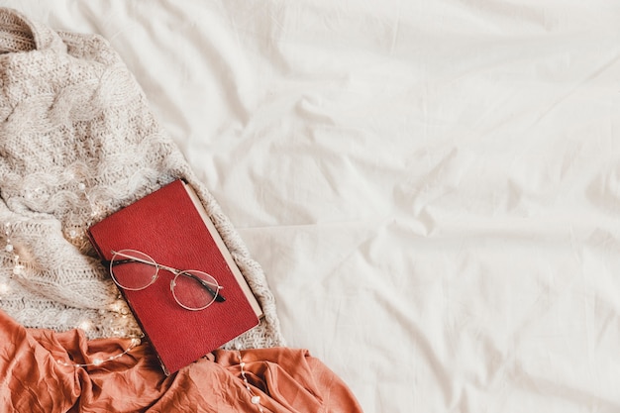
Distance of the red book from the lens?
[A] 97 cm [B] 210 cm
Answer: [A] 97 cm
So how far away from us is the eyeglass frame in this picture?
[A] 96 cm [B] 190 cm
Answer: [A] 96 cm
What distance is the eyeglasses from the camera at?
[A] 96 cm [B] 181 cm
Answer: [A] 96 cm
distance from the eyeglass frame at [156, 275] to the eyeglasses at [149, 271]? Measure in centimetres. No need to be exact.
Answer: 1 cm
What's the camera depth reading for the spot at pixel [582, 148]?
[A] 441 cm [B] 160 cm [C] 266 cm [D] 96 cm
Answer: [D] 96 cm
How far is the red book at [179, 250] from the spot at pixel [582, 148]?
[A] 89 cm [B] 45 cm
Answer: [B] 45 cm
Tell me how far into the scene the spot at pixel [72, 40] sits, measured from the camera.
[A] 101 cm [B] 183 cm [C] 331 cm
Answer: [A] 101 cm
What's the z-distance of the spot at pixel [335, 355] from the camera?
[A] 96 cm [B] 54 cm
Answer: [A] 96 cm
